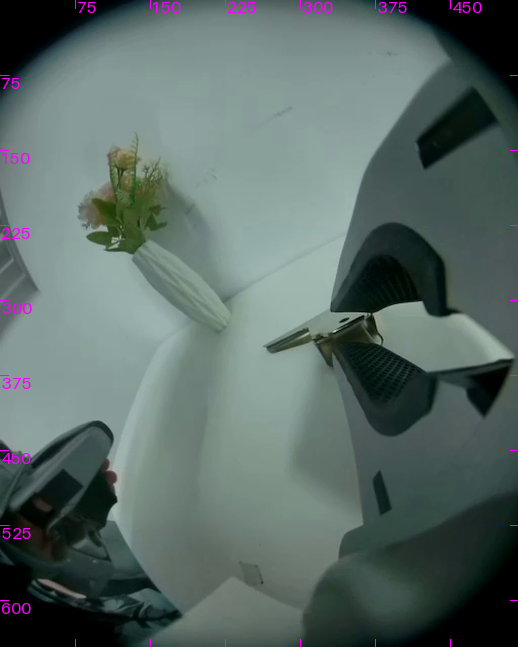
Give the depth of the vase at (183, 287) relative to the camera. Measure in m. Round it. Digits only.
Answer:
0.23
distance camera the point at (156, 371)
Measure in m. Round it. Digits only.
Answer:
0.43
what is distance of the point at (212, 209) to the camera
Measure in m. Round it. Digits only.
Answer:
0.24
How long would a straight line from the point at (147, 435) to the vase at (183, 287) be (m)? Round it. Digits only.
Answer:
0.34
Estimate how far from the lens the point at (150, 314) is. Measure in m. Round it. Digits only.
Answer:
0.49
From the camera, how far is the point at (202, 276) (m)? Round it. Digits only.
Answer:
0.36
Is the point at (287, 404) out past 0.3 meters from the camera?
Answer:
nope
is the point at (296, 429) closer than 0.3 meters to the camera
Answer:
yep
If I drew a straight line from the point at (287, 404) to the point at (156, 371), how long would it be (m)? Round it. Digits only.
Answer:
0.47
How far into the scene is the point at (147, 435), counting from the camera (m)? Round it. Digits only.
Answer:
0.26
